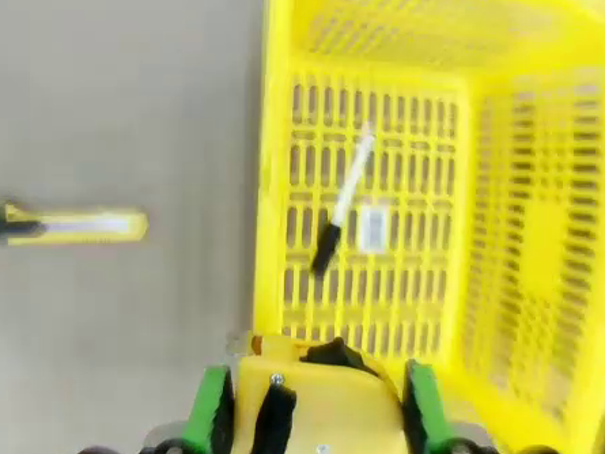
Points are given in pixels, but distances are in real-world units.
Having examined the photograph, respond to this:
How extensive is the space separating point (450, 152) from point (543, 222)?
12.2cm

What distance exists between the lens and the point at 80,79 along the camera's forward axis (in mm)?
383

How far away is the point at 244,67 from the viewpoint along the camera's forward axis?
41.1 centimetres

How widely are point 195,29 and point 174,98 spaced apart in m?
0.06

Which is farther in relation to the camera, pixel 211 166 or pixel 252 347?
pixel 211 166

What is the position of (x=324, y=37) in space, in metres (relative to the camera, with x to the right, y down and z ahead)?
(0.016, -0.143, 0.356)

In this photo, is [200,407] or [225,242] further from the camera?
[225,242]

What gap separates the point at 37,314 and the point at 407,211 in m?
0.35

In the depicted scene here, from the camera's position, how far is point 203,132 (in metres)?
0.41

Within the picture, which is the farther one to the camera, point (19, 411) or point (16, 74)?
point (19, 411)

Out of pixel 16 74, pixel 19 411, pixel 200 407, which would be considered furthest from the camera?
pixel 19 411

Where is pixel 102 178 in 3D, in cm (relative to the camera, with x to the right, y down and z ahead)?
(-16.9, -4.1, 39.6)

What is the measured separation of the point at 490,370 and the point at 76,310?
370 mm

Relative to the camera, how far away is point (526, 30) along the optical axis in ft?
1.03

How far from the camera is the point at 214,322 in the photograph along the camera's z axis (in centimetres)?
42.7

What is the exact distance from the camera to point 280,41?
0.23m

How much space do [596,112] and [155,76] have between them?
1.153 ft

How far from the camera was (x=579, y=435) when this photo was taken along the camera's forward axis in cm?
30.3

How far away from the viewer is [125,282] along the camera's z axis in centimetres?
40.8

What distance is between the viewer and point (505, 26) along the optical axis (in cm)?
31.3

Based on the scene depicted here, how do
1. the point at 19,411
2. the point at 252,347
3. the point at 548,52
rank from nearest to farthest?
the point at 252,347 < the point at 548,52 < the point at 19,411

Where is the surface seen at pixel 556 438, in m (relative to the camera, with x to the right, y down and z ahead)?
(0.196, 0.162, 0.322)

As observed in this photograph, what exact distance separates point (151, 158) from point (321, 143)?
0.480 feet
